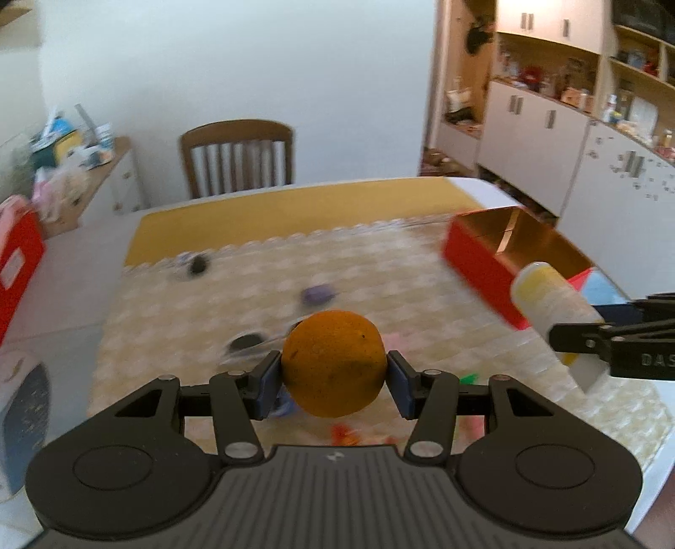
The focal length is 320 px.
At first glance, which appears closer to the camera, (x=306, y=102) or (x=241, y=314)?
(x=241, y=314)

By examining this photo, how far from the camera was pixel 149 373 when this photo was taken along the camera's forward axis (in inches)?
11.33

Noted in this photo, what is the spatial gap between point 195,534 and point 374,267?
1.348 ft

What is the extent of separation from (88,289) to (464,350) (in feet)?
1.76

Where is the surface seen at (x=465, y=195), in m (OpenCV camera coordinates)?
(0.284, -0.186, 0.628)

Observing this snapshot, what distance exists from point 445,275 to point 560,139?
2057 mm

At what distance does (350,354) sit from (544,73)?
9.484 feet

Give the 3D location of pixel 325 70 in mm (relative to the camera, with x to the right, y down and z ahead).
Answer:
(-38, -819, 1028)

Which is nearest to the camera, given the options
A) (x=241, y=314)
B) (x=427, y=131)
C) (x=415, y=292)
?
(x=241, y=314)

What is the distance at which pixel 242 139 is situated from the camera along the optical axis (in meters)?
1.03

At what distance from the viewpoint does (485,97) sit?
92.37 inches

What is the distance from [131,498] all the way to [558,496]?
7.8cm

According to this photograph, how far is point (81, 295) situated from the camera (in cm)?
37.2

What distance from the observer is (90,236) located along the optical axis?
19.26 inches

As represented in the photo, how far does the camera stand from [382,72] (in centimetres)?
109.5

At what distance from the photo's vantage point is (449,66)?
7.904 feet

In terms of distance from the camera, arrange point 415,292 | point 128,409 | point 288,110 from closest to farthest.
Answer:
point 128,409 < point 415,292 < point 288,110

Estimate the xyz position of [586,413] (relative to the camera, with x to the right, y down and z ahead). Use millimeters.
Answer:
(289, 151, 252)

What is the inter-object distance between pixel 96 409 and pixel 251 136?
3.335ft

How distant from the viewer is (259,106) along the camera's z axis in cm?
104.5

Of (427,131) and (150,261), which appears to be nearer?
(150,261)

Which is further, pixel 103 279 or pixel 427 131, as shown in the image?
pixel 427 131

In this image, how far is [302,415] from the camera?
27.0 centimetres
